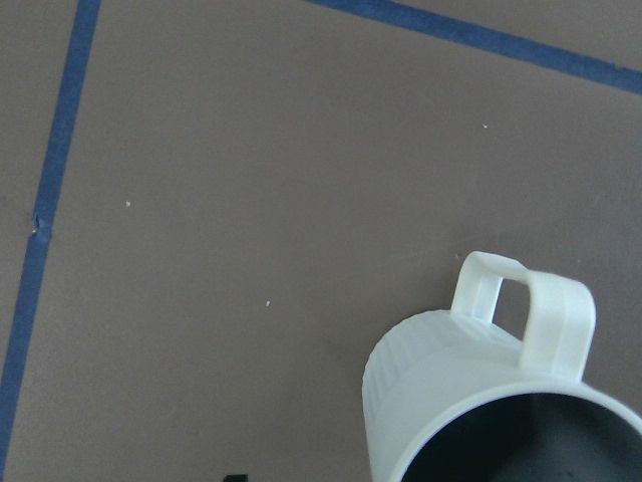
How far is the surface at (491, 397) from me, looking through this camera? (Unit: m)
0.129 m or so.
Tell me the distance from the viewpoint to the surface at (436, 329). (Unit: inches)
The surface at (436, 329) sits about 7.5 in away.
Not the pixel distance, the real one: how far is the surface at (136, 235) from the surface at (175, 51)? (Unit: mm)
It's about 85 mm.
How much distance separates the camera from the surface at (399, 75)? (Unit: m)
About 0.208 m from the camera.
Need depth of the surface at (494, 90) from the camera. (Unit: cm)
The camera is 20.8 cm from the surface at (494, 90).
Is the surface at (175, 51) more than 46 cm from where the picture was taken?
No.
